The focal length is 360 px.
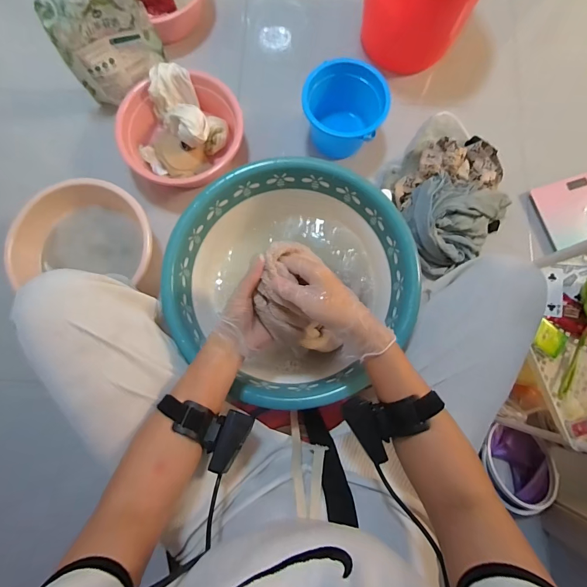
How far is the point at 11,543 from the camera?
40.64 inches

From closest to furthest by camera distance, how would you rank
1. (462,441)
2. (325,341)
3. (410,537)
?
(462,441) < (410,537) < (325,341)

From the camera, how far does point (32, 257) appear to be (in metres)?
0.825

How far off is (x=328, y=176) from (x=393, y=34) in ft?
1.983

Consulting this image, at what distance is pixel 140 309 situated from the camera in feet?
1.546

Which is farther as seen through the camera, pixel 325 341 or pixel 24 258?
pixel 24 258

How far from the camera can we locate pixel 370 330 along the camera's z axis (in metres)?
0.381

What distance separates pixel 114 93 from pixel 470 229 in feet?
3.145

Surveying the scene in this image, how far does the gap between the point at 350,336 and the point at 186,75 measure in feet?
2.759

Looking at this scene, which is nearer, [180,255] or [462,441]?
[462,441]

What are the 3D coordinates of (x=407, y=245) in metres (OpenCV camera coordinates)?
(0.170, -0.071, 0.532)

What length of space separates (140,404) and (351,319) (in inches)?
10.38

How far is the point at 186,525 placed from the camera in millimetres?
429

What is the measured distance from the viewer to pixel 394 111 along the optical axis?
3.751ft

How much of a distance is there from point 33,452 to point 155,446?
3.442ft

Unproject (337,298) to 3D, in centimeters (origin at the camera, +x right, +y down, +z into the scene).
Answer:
(4.8, 0.5, 39.0)

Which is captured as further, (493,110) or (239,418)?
(493,110)

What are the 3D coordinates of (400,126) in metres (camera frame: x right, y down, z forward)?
(0.351, -0.549, 1.169)

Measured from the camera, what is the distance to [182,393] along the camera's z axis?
413mm

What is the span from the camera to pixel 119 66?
0.874 m

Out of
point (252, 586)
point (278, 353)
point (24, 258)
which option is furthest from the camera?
point (24, 258)

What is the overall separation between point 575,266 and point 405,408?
1.655 ft

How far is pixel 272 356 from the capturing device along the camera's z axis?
598mm
